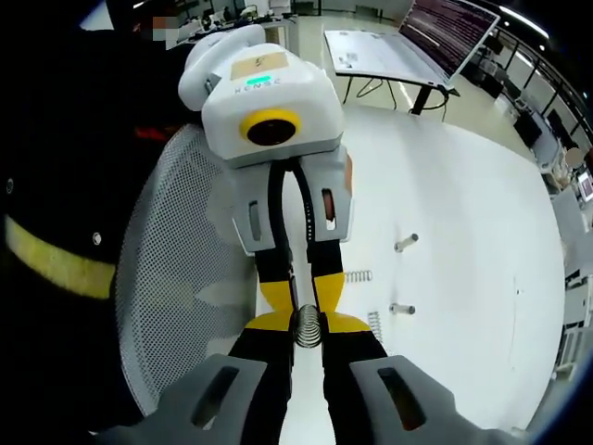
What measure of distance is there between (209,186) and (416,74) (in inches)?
17.36

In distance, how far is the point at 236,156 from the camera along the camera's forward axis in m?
0.105

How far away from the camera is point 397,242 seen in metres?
0.294

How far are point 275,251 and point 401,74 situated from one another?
1.311 ft

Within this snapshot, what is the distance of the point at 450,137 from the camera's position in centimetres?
38.6

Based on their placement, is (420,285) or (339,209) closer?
(339,209)

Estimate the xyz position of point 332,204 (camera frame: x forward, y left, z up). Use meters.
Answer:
(0.130, -0.019, 0.014)

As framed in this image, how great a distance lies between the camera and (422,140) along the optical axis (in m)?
0.377

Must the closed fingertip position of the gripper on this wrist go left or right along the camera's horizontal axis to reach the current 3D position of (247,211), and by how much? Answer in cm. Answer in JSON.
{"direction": "left", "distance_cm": 4.2}

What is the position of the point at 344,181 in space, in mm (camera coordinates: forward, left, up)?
(127, -27, 30)

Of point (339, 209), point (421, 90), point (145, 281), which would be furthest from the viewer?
point (421, 90)

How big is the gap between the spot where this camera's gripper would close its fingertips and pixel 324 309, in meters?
0.012

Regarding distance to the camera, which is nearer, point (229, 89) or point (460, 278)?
point (229, 89)

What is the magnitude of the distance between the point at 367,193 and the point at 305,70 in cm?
28.8

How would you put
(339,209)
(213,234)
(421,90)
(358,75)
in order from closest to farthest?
1. (339,209)
2. (213,234)
3. (358,75)
4. (421,90)

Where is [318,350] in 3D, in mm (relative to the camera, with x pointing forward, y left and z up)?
(241, -20, -180)

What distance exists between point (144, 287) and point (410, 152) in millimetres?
513

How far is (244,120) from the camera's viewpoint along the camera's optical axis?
7.1 centimetres

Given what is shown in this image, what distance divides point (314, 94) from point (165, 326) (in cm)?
26.1

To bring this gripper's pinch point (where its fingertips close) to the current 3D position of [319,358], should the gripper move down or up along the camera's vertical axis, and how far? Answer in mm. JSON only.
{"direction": "down", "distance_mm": 130}

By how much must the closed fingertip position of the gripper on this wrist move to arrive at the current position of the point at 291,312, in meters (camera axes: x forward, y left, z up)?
(-0.015, 0.012, 0.009)

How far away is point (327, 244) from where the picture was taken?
12.9cm

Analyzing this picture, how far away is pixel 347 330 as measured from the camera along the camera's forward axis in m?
0.083

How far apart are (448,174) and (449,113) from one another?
2.299m

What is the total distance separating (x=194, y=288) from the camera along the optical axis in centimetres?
22.1

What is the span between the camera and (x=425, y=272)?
0.274 meters

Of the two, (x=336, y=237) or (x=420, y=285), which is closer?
(x=336, y=237)
